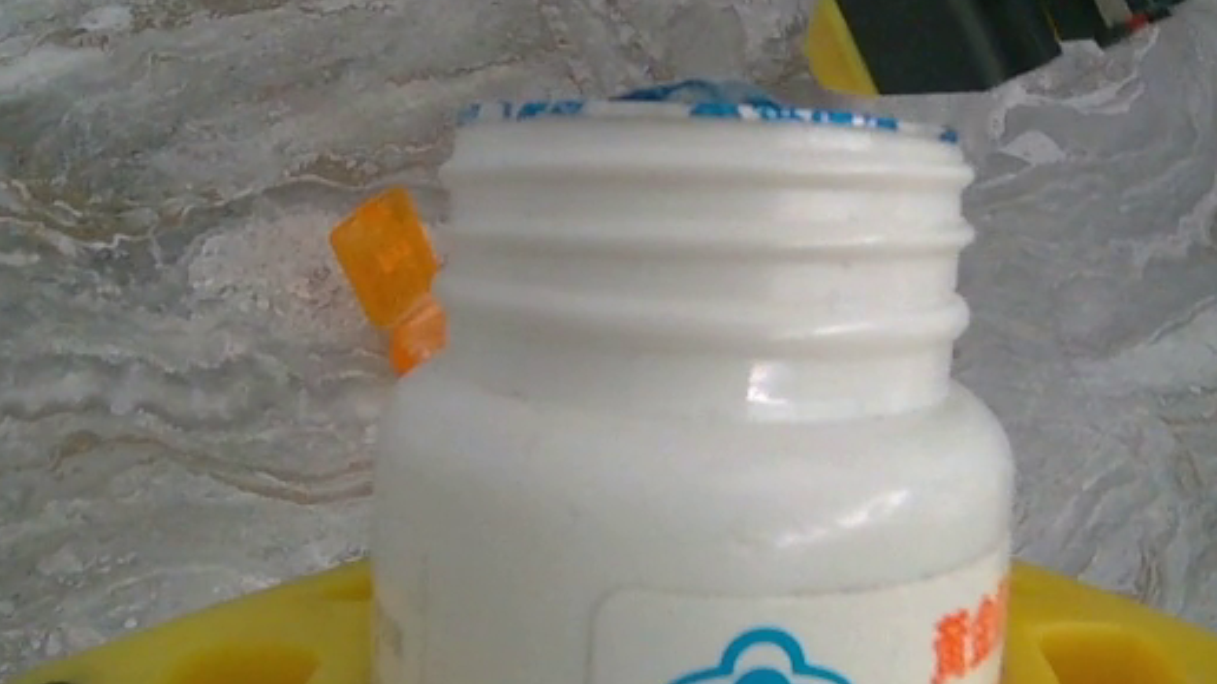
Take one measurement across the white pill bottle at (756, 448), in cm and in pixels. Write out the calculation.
Real size ~ 4.1 cm
Edge pixels: (380, 448), (1008, 448)
Size in pixels = 1008 - 380 = 628 px
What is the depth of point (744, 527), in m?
0.050
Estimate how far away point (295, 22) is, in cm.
36.6
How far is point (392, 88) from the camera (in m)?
0.363
